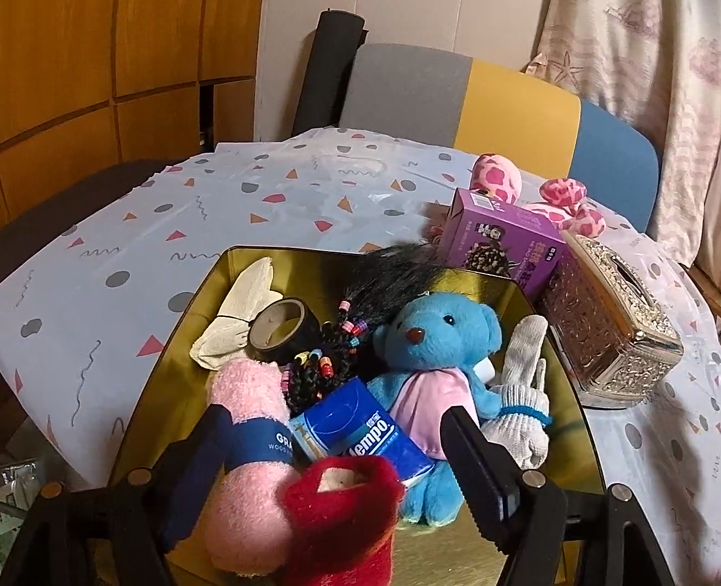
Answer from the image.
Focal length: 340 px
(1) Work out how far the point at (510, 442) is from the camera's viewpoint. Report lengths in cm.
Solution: 18.2
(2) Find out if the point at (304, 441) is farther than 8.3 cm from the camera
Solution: yes
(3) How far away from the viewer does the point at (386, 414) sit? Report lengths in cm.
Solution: 18.0
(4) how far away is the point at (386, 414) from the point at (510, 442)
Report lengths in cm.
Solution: 8.5
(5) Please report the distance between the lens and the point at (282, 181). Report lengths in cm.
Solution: 52.6
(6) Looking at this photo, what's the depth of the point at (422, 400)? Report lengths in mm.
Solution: 188
